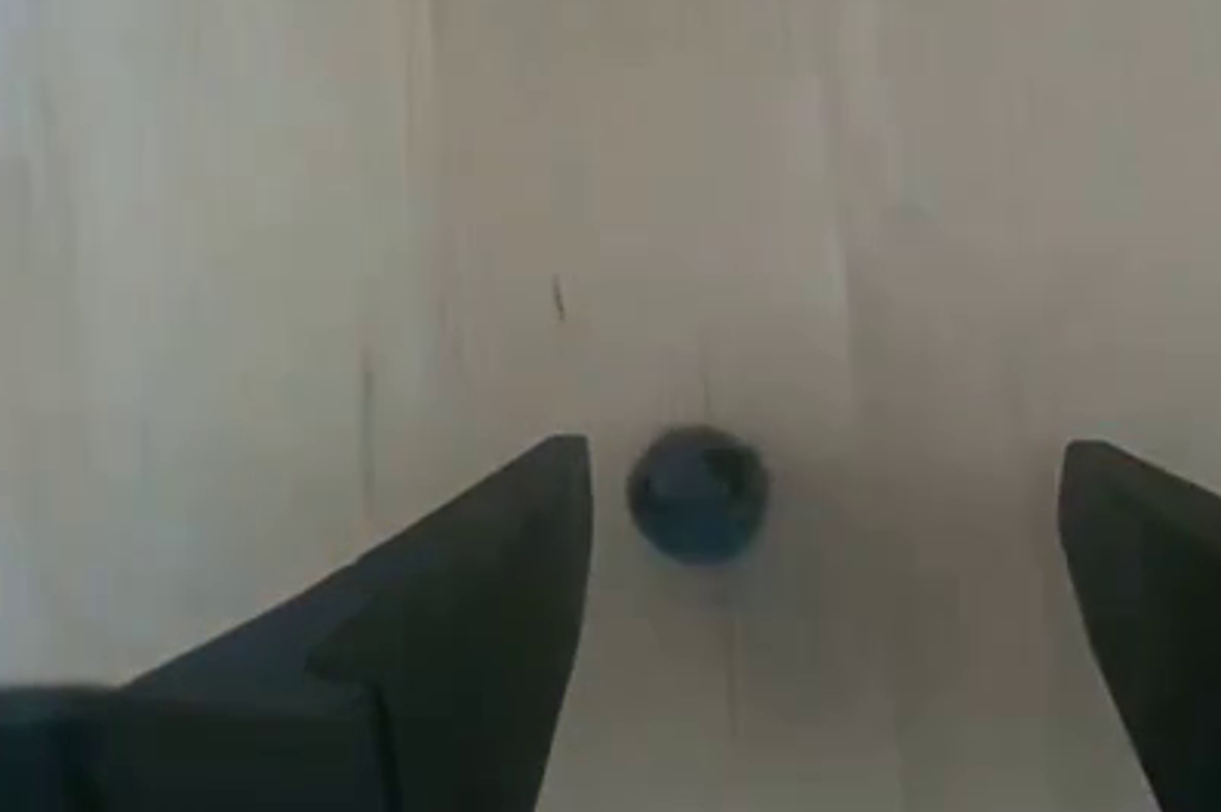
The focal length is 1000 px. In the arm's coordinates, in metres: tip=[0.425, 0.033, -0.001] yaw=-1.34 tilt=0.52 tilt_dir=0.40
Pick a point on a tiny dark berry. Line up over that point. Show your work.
Tiny dark berry: at (696, 496)
Spot straight below the gripper: (844, 500)
Gap right in the image: about -0.016 m
Gap up in the image: about 0.001 m
Image right, in the arm's axes = (cos(yaw), sin(yaw)) = (cos(-1.34), sin(-1.34)) = (0.229, -0.973)
Image up, in the arm's axes = (-sin(yaw), cos(yaw)) = (0.973, 0.229)
Move = gap right * image right + gap up * image up = -0.016 * (0.229, -0.973) + 0.001 * (0.973, 0.229) = (-0.003, 0.016) m
New position = tip + move = (0.425, 0.033) + (-0.003, 0.016) = (0.422, 0.049) m
Distance to move = sqrt((-0.003)^2 + 0.016^2) = 0.016 m
Already lined up (within 0.02 m)? 0.016 < 0.02, so yes
